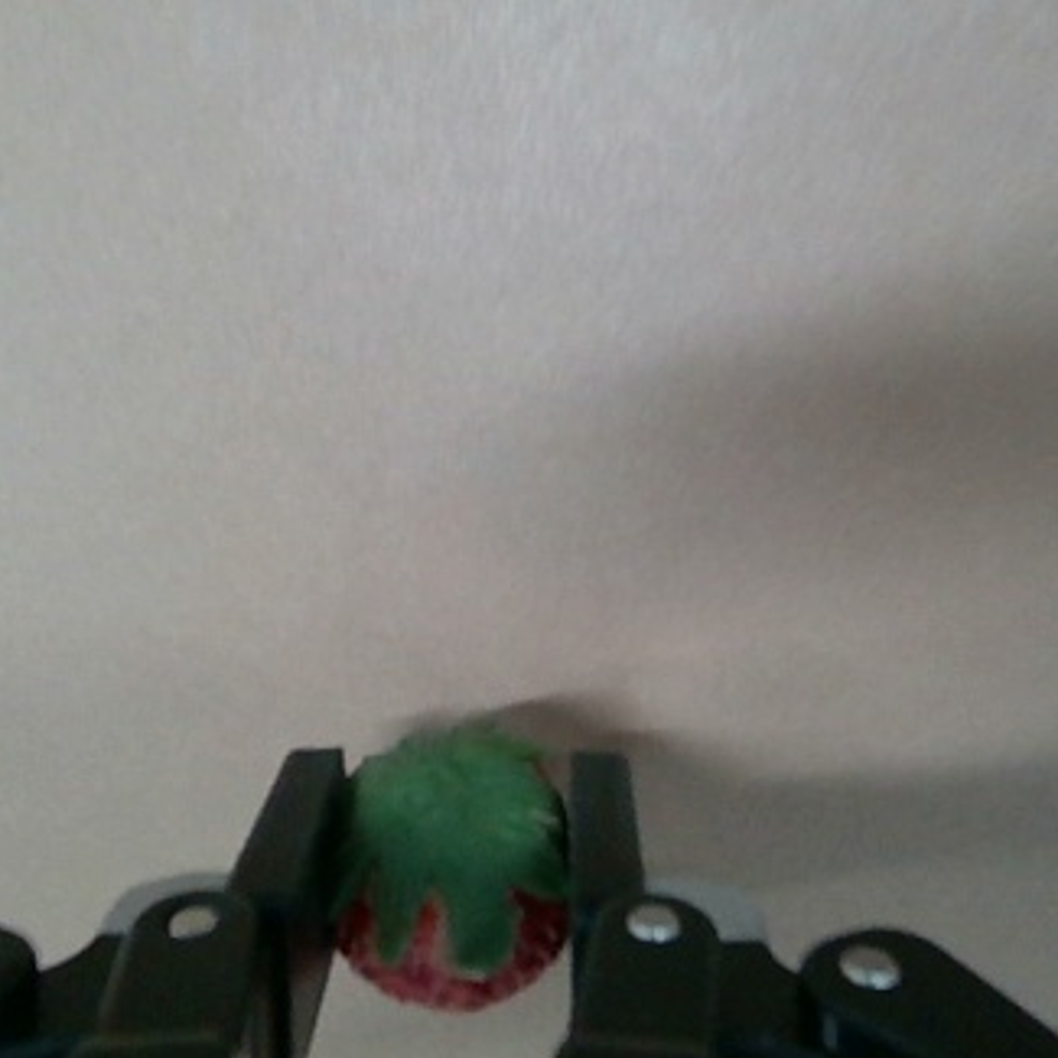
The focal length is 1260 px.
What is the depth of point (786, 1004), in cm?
11.2
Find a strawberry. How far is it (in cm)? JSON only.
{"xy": [450, 887], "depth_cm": 13.9}
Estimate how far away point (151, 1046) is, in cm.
9.2
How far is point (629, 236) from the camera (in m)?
0.159
